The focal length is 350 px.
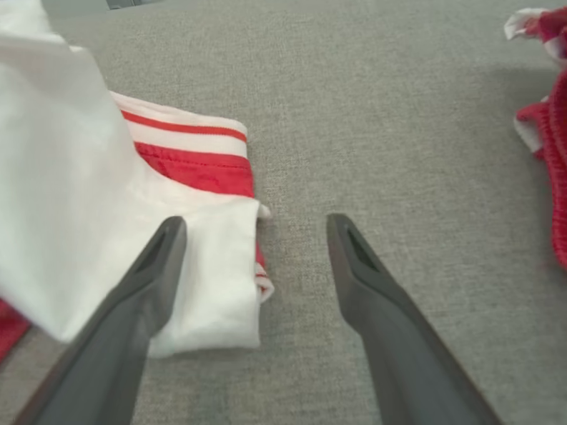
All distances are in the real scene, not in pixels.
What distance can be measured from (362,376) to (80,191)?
0.107 metres

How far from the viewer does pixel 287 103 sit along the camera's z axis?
0.188m

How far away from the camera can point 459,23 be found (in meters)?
0.232

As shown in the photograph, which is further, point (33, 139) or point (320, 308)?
point (320, 308)

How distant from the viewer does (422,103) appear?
0.187 m

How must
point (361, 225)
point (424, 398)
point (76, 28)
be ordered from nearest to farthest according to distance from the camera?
point (424, 398) → point (361, 225) → point (76, 28)

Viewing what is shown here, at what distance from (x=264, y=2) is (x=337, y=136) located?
15.7 centimetres

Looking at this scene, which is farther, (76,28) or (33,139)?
(76,28)

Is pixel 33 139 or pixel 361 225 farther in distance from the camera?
pixel 361 225

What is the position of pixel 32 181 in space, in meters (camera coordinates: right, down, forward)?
(-0.068, -0.008, 0.087)

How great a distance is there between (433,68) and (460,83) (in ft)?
0.057

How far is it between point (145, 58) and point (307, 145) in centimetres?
13.3

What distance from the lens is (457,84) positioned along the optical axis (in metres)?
0.196

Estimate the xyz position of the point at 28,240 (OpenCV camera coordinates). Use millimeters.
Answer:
(-66, 7, 84)

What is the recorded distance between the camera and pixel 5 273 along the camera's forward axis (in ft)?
0.258

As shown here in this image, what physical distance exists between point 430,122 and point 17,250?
17.8 centimetres

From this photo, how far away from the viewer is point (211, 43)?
8.89 inches

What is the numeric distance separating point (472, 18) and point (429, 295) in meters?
0.201

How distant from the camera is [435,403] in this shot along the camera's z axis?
0.205 feet

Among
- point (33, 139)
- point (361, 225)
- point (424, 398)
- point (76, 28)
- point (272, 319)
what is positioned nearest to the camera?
point (424, 398)

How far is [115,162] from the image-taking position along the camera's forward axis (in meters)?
0.114

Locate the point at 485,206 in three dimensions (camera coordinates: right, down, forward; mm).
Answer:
(82, -2, 153)

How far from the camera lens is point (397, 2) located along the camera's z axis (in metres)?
0.252
